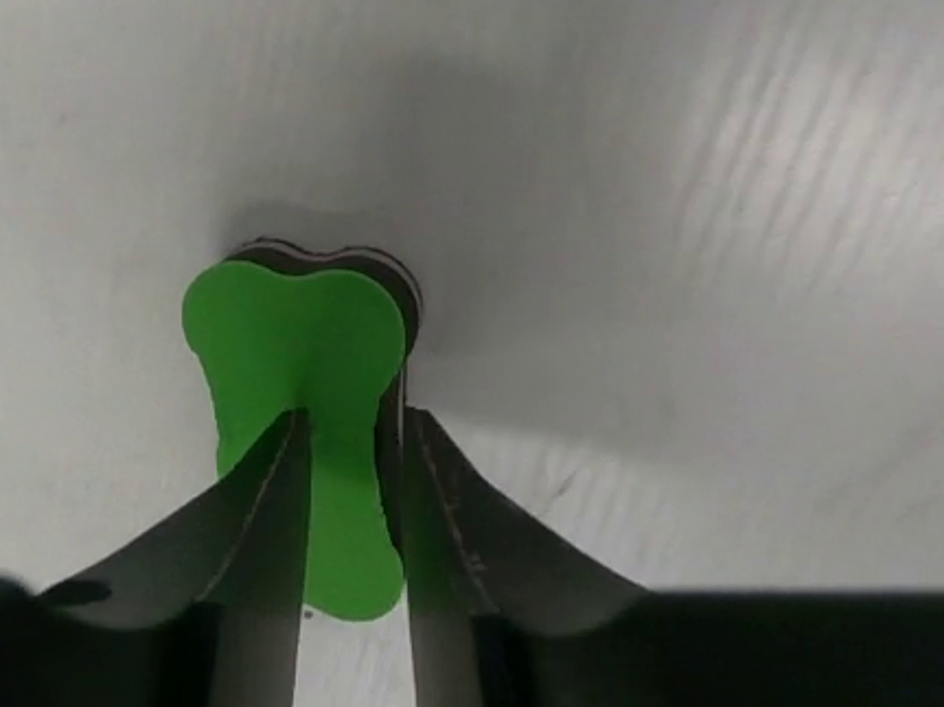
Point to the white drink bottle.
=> I can't find the white drink bottle in this picture.
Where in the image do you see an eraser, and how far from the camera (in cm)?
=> [303, 344], 16.0 cm
